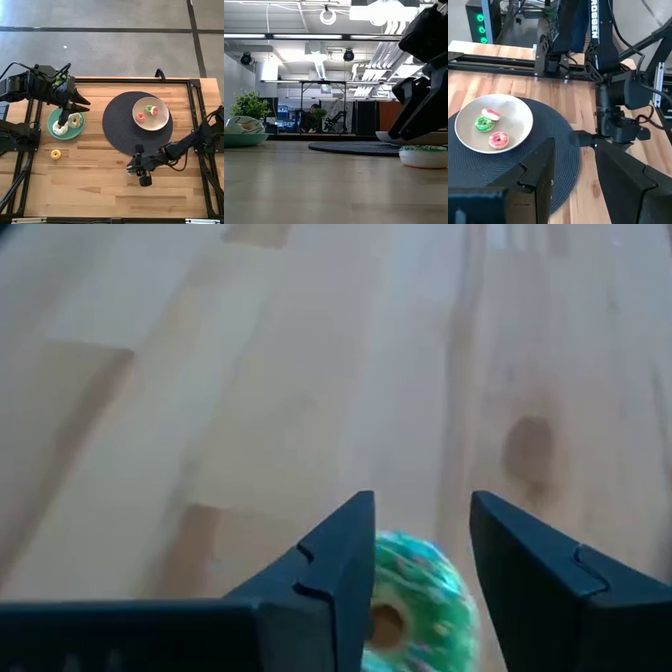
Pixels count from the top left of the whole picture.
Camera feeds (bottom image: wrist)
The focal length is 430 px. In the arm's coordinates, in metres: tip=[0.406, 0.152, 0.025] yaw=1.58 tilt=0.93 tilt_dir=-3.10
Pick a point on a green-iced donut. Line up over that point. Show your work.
Green-iced donut: at (419, 591)
Where the gripper would land: (426, 547)
Offset right in the picture ~ -0.003 m
Offset up in the picture ~ -0.017 m
Picture right, in the arm's axes = (cos(yaw), sin(yaw)) = (cos(1.58), sin(1.58)) = (-0.009, 1.000)
Picture up, in the arm's axes = (-sin(yaw), cos(yaw)) = (-1.000, -0.009)
Move = offset right * picture right + offset up * picture up = -0.003 * (-0.009, 1.000) + (-0.017) * (-1.000, -0.009) = (0.017, -0.003) m
Goal = tip + move = (0.406, 0.152) + (0.017, -0.003) = (0.423, 0.149) m
Distance to move = sqrt(0.017**2 + (-0.003)**2) = 0.017 m
Already lined up (within 0.02 m)? 0.017 < 0.02, so yes
